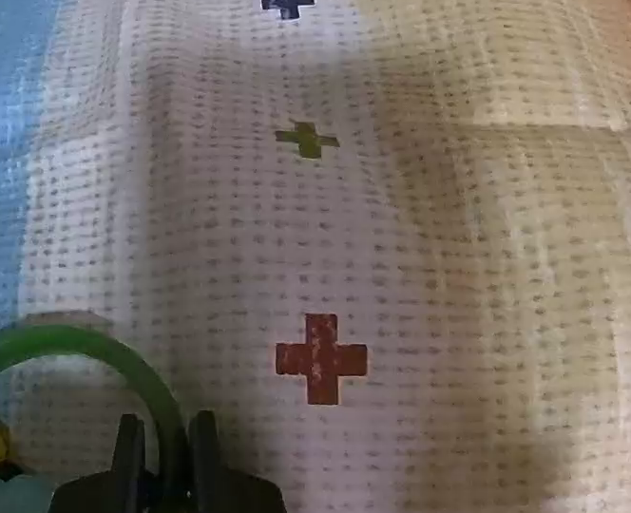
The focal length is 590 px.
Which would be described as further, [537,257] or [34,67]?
[34,67]

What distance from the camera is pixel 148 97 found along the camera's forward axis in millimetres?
158

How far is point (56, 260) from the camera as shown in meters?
0.14

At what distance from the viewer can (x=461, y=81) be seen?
155mm

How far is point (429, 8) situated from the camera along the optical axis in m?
0.17

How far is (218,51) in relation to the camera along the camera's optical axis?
164 mm

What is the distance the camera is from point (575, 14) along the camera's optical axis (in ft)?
0.54

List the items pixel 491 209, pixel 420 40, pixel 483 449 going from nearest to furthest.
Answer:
pixel 483 449
pixel 491 209
pixel 420 40

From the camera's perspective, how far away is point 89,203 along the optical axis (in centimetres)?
14.7

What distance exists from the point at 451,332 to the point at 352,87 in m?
0.07

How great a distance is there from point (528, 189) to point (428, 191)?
2.6 cm

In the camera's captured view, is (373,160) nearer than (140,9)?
Yes

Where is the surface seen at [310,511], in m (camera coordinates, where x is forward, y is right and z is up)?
(0.114, 0.001, -0.053)

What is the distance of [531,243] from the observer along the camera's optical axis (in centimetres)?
13.5

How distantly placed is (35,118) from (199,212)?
2.62 inches

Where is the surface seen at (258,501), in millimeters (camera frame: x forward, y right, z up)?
(89, -8, -39)

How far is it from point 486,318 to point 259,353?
0.05 metres

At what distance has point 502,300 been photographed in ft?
0.43

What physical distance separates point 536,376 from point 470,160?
0.06m

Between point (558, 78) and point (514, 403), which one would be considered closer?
point (514, 403)

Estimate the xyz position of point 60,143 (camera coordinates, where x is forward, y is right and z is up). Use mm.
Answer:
(155, -72, 34)

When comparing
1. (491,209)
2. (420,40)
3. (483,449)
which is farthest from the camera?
(420,40)

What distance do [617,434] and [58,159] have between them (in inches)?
6.39
